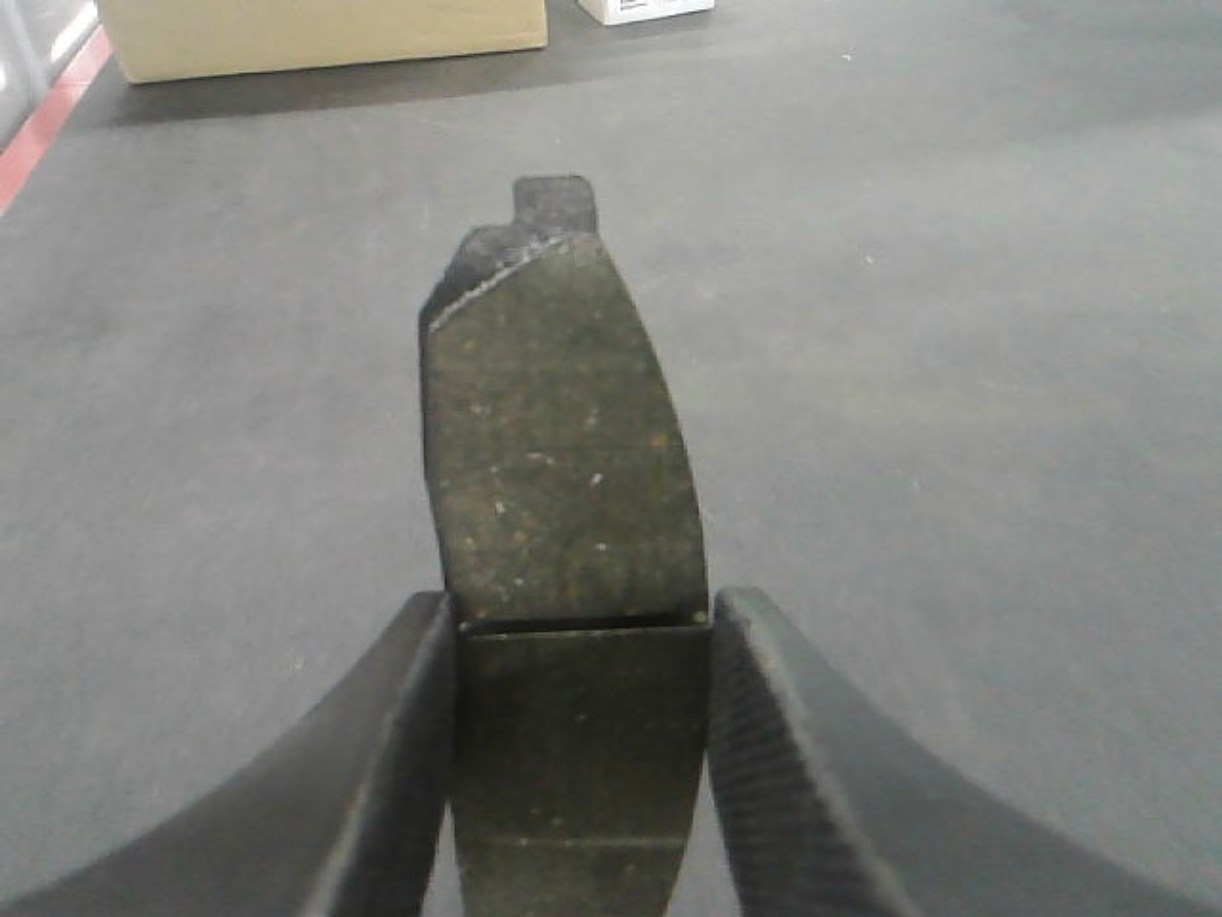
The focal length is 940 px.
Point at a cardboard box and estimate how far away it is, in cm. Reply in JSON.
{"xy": [167, 39], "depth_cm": 93.3}
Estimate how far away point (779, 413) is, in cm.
50.3
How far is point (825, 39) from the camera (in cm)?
97.2
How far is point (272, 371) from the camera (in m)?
0.554
